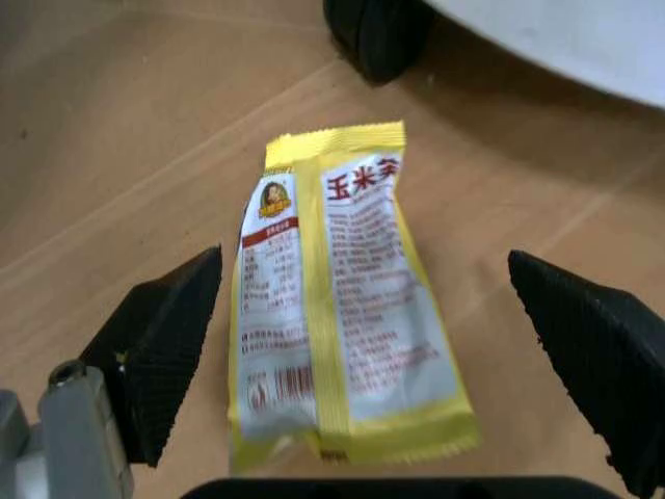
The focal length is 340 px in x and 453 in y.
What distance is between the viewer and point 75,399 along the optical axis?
62 millimetres

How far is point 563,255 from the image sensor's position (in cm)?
20.0

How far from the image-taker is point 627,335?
7.3 centimetres

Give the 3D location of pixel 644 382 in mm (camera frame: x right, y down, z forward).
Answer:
(66, 20, 69)

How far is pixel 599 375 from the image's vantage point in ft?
0.264

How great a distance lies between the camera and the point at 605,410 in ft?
0.260

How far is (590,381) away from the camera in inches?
3.27

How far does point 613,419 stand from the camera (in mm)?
77

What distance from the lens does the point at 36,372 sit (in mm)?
210

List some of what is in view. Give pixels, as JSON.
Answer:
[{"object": "packet", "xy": [338, 322]}]

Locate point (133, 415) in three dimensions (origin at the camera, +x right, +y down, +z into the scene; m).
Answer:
(-0.041, 0.026, 0.070)
